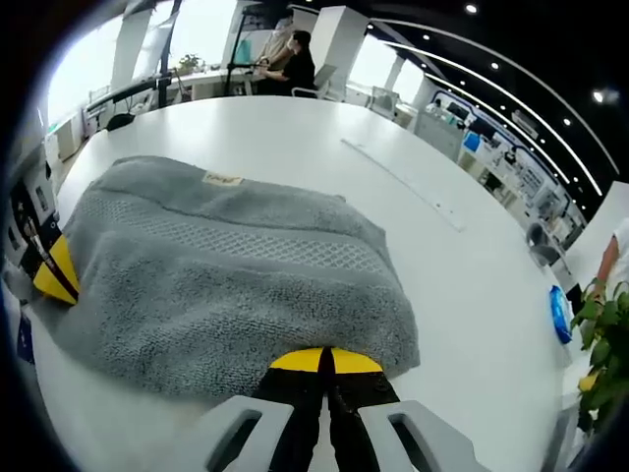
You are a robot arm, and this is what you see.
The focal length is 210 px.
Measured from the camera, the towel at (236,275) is 0.12 metres away.
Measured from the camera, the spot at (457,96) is 3.39 metres away.
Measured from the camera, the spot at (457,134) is 1.07 metres away.
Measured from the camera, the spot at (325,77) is 1.51 metres away.
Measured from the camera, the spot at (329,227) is 0.16 metres away.
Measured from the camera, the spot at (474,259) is 0.24 metres away.
